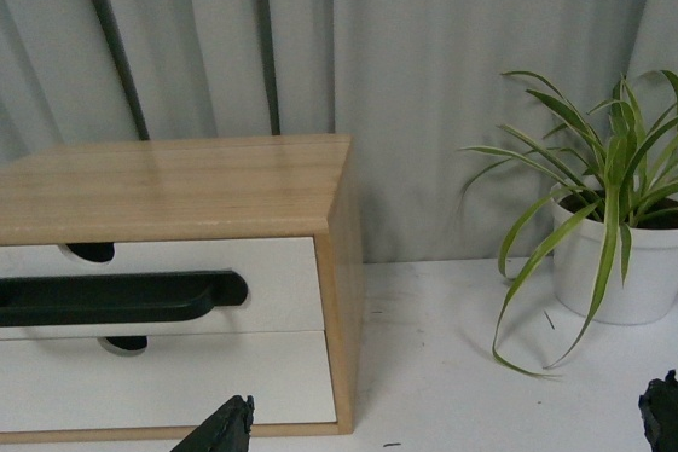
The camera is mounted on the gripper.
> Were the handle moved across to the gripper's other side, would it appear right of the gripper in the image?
yes
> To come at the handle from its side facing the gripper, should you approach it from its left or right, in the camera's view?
right
